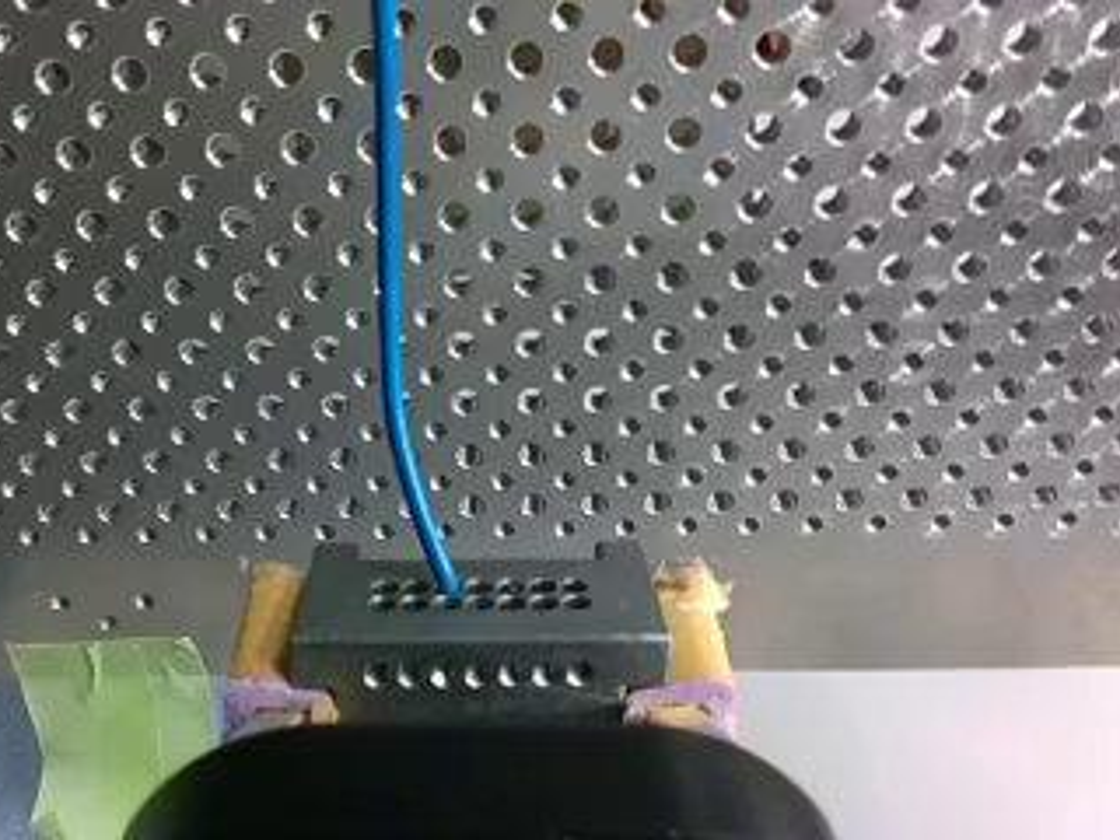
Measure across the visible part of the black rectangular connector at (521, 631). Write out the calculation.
Physical size ~ 3.6 cm
Endpoints: (292, 631), (663, 631)
Size in the image = 663 - 292 = 371 px
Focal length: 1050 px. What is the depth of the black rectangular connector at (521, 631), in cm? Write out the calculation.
Depth = focal length * physical size / size in the image = 1050 * 3.6 / 371 = 10.2 cm
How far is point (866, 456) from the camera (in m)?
0.33
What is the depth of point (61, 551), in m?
0.36
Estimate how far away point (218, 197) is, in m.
0.28
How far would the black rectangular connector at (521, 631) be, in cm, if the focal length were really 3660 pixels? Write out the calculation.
Depth = focal length * physical size / size in the image = 3660 * 3.6 / 371 = 35.5 cm
